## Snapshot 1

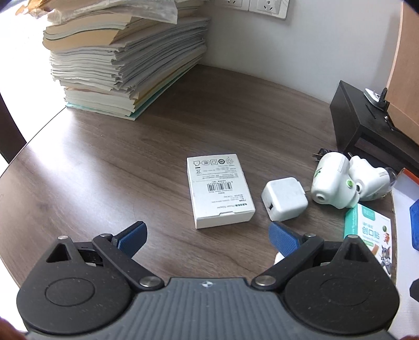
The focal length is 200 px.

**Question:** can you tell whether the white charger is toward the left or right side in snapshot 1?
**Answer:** Right.

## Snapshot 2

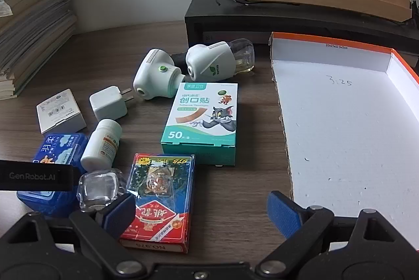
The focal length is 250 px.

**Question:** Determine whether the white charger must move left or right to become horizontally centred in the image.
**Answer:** Right.

